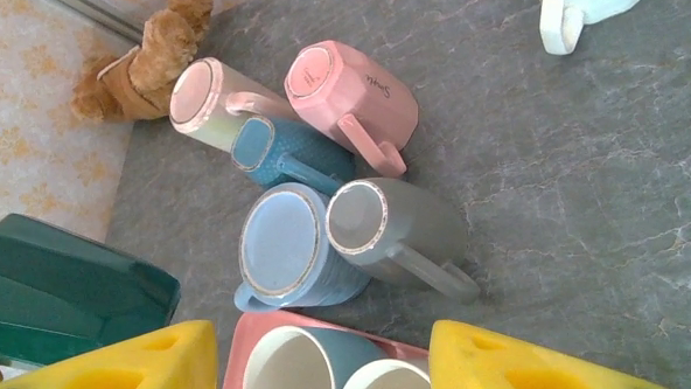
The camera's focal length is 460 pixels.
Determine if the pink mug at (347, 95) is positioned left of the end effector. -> Nope.
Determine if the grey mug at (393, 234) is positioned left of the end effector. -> Nope.
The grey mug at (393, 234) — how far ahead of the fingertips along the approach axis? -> About 18.4 cm along the axis.
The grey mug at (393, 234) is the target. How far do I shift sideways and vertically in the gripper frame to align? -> The gripper should go 4.7 cm right and 9.7 cm down.
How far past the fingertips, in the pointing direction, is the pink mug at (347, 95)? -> 28.5 cm in the pointing direction.
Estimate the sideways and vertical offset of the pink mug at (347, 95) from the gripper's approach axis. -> To center the pink mug at (347, 95) on the tool axis, the gripper moves 1.9 cm right and 3.3 cm down.
